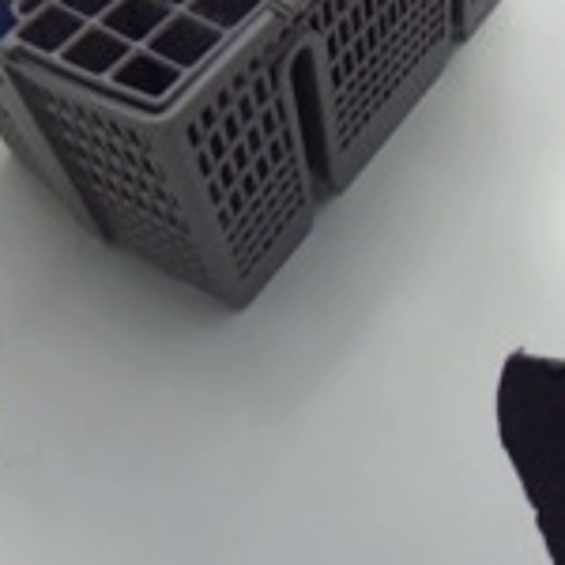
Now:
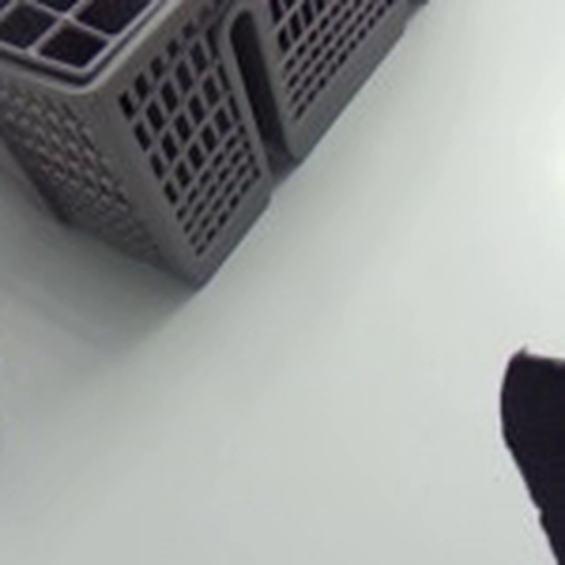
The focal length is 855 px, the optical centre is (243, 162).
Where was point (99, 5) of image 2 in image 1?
[171, 36]
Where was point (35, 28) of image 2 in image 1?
[108, 54]
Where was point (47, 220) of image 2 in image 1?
[88, 236]
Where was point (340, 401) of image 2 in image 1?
[373, 425]
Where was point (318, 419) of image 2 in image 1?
[351, 442]
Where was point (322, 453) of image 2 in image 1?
[353, 474]
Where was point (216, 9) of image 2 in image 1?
[280, 45]
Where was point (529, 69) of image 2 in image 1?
[561, 112]
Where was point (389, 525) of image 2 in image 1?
[416, 545]
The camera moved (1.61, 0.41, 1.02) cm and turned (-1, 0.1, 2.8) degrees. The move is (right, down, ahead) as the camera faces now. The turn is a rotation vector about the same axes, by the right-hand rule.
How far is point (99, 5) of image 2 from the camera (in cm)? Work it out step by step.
Match in image 1: (171, 36)
Lens distortion: small
Corrected for the turn = (171, 36) rotated by (1, -0.1, -2.8) degrees = (163, 24)
Shift in x = 163 − 99 = 64 px
Pixels from centre = 163 − 243 = -80 px
Depth = (focal length × move right − pixels from centre × move ahead) / shift = (855 × 1.61 − (-80) × 1.02) / 64 = (1376.55 − (-81.6)) / 64 = 1458.15 / 64 = 22.8 cm
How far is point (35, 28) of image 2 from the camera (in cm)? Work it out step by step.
Match in image 1: (108, 54)
Lens distortion: small
Corrected for the turn = (108, 54) rotated by (1, -0.1, -2.8) degrees = (101, 46)
Shift in x = 101 − 35 = 66 px
Pixels from centre = 101 − 243 = -142 px
Depth = (focal length × move right − pixels from centre × move ahead) / shift = (855 × 1.61 − (-142) × 1.02) / 66 = (1376.55 − (-144.84)) / 66 = 1521.39 / 66 = 23.1 cm
